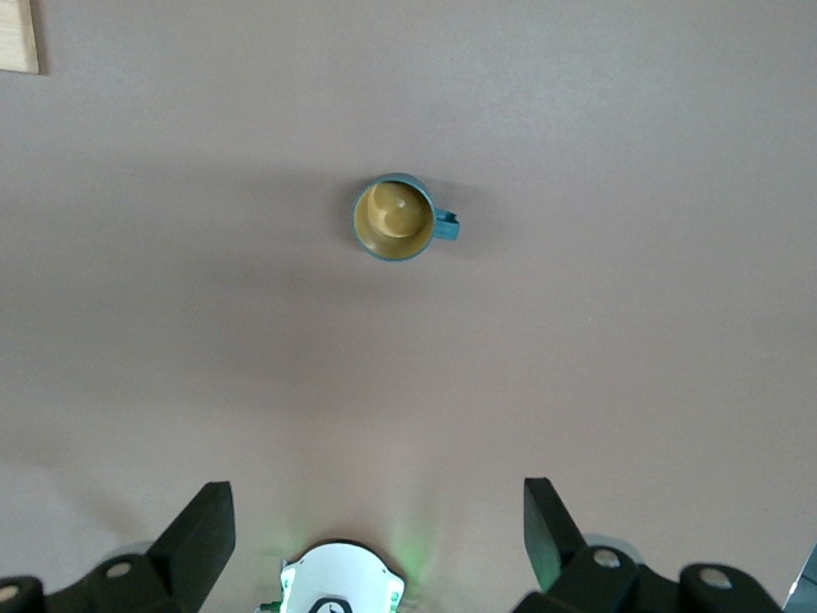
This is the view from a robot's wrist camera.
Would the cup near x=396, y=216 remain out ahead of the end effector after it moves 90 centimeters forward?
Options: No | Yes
No
